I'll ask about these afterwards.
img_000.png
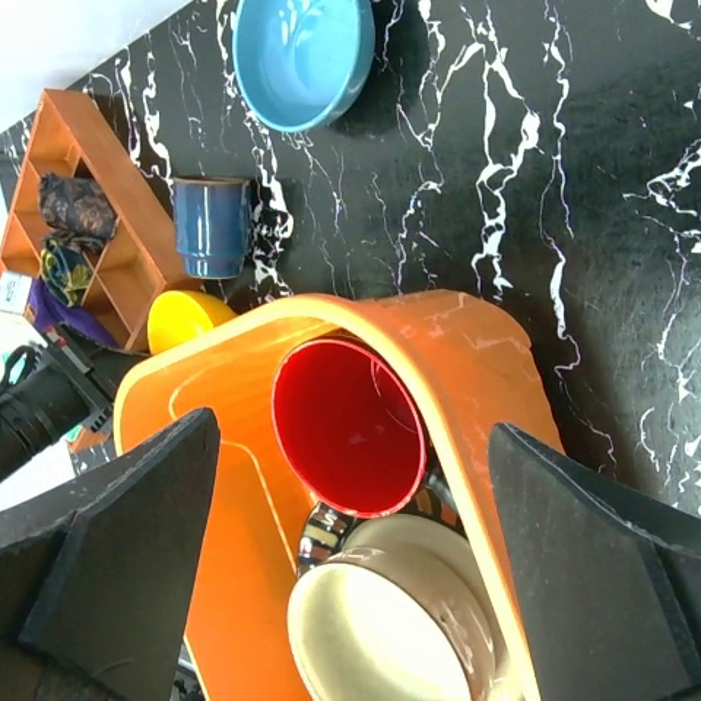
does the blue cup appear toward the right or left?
left

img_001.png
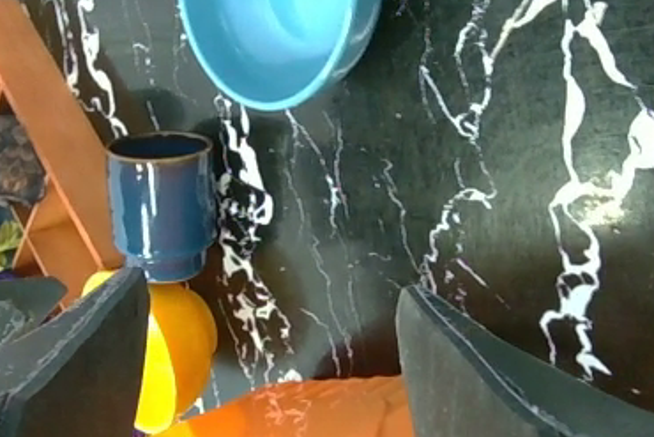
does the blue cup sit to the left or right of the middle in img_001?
left

